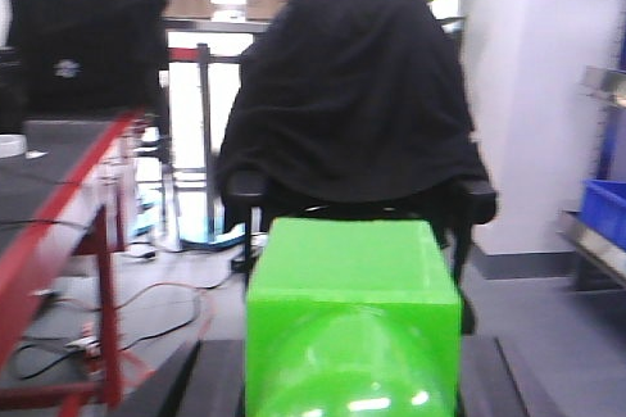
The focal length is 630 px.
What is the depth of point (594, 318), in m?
2.24
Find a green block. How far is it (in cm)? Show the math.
Position in the image: (353, 291)
Edges: (244, 376), (458, 376)
Apparent size = 458 - 244 = 214 px
Physical size ≈ 3.1 cm
Distance from the camera = focal length * physical size / apparent size = 630 * 3.1 / 214 = 9.1 cm
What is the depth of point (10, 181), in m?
1.20
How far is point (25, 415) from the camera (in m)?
1.67
